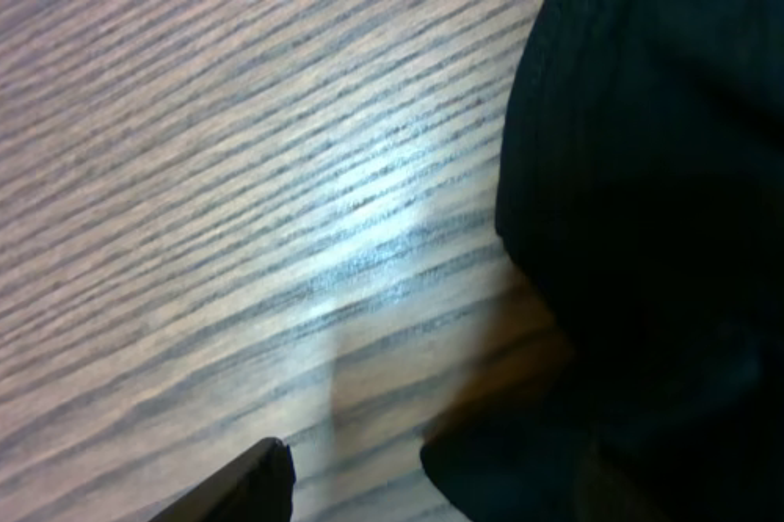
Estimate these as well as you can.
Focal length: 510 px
Along the camera's viewing axis, the black garment at (717,203) is 10.2 centimeters out.
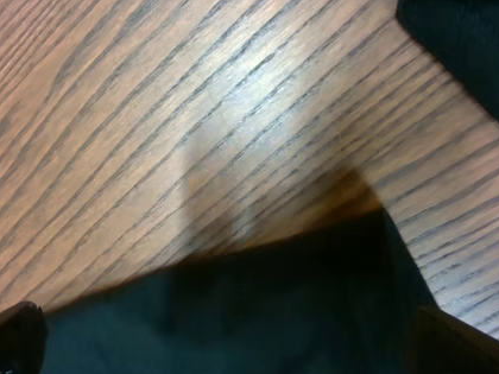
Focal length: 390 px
Along the camera's viewing axis, the black garment at (272,321) is 17.2 centimeters out.
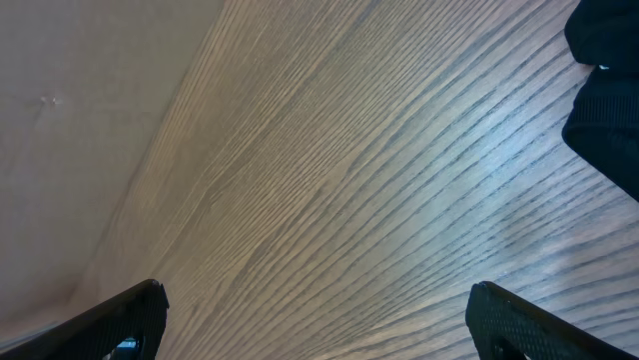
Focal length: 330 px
Along the camera's viewing axis, the black garment at (602,28) is 15.8 centimeters out.
